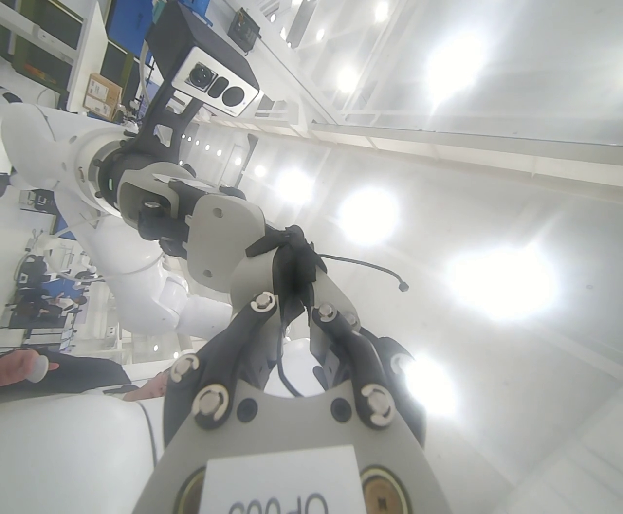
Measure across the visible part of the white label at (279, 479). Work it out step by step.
Real size ≈ 3.2 cm
Edge pixels: (205, 479), (359, 479)
Apparent size = 359 - 205 = 154 px
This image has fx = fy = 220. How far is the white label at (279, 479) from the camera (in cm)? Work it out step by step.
Depth = focal length · real size / apparent size = 220 · 3.2 / 154 = 4.6 cm
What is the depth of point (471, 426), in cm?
406.5
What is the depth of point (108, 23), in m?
3.738
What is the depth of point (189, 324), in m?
0.440
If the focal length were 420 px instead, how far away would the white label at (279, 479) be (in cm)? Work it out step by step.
Depth = focal length · real size / apparent size = 420 · 3.2 / 154 = 8.7 cm
